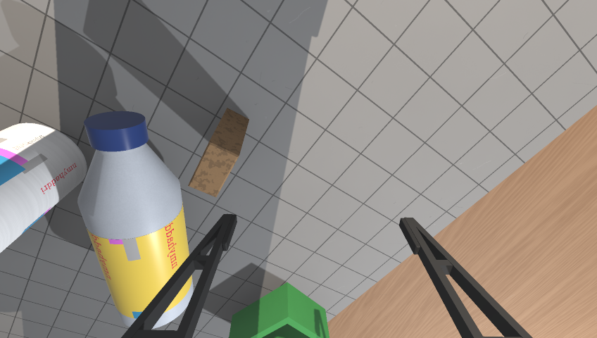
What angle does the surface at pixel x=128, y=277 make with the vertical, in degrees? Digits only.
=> 88
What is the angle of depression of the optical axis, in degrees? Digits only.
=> 59
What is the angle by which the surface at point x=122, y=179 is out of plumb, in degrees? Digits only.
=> 57
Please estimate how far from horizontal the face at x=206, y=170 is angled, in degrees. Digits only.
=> 0
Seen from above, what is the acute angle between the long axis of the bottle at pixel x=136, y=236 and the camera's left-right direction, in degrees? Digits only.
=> 84
